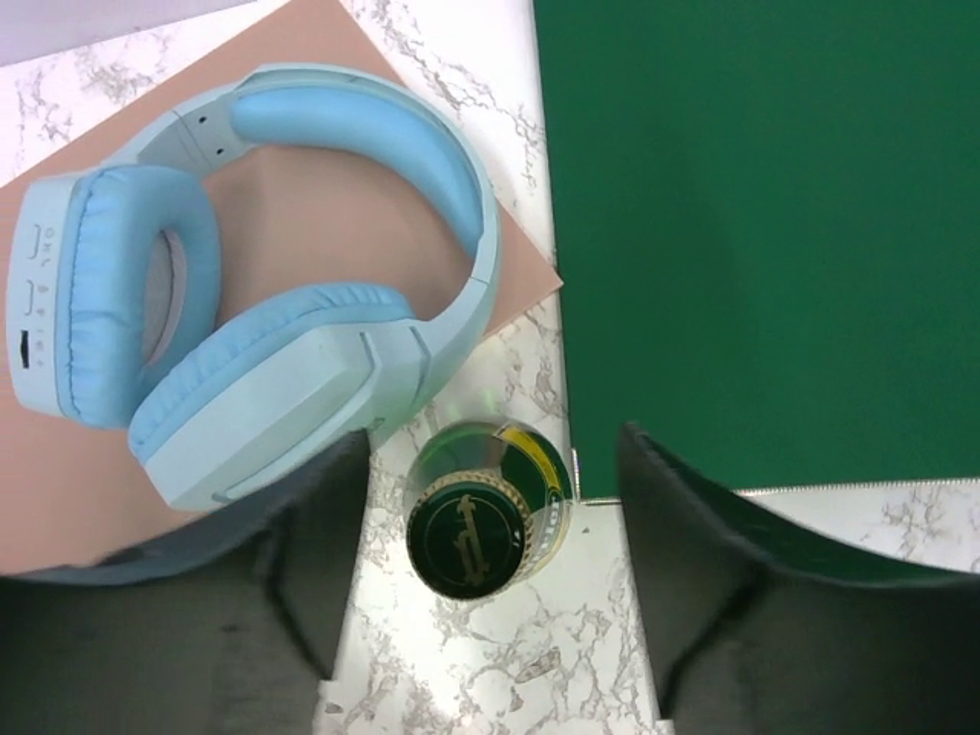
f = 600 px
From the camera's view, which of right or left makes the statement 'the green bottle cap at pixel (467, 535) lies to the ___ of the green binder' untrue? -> right
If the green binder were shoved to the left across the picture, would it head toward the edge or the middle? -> the middle
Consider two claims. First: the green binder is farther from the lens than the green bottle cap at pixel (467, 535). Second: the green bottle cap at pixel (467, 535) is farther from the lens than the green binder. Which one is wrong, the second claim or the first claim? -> the second claim
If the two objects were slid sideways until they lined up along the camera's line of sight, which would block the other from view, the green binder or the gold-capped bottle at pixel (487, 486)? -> the gold-capped bottle
